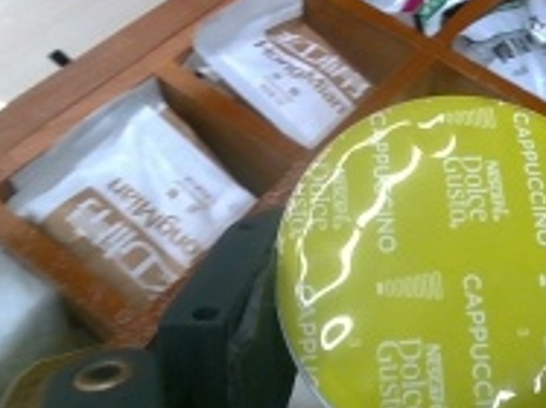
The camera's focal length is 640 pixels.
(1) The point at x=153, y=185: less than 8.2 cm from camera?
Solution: no
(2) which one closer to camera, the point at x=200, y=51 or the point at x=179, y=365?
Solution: the point at x=179, y=365
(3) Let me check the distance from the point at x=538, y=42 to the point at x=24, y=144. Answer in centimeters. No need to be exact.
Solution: 17 cm
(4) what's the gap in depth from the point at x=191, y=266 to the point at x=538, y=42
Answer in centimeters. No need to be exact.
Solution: 3 cm
